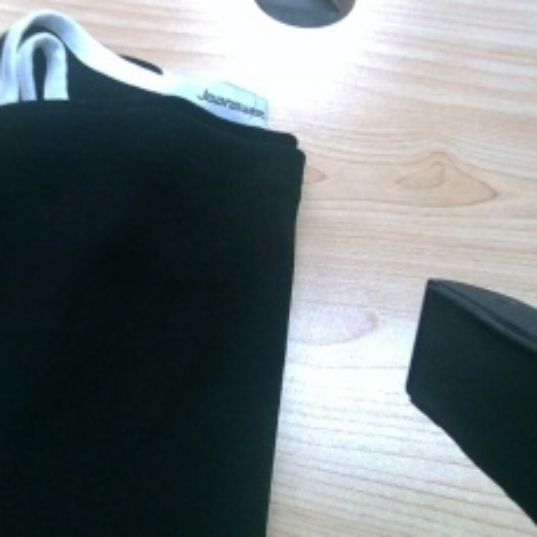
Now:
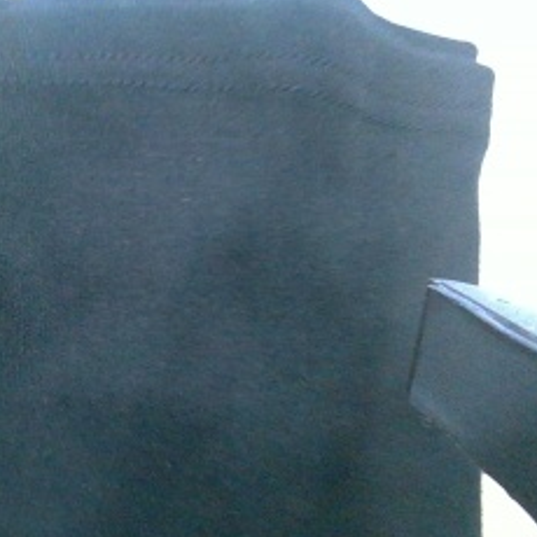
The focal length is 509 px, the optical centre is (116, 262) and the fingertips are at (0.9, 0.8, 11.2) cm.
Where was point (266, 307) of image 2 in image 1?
[133, 287]
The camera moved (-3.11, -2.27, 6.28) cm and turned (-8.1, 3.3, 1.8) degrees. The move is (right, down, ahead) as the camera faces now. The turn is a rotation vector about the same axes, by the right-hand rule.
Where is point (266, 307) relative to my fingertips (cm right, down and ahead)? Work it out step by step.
Match in image 1: (133, 287)
Lens distortion: small
Corrected for the turn = (133, 287) rotated by (8.1, -3.3, -1.8) degrees = (103, 215)
Parallax in x = 103 − 266 = -163 px
Pixels from centre = 103 − 116 = -13 px
Depth = (focal length × move right − pixels from centre × move ahead) ÷ parallax = (509 × (-3.11) − (-13) × 6.28) ÷ (-163) = (-1582.99 − (-81.64)) ÷ (-163) = -1501.35 ÷ (-163) = 9.2 cm
Right of the camera = (x − centre x) × depth ÷ focal length = (266 − 116) × 9.2 ÷ 509 = 2.7 cm
Down from the camera = (y − centre y) × depth ÷ focal length = (307 − 262) × 9.2 ÷ 509 = 0.8 cm
Offset = (right, down, depth) − fingertips = (2.7, 0.8, 9.2) − (0.9, 0.8, 11.2) = (1.8, 0.0, -2.0) cm
Between the fingers? yes
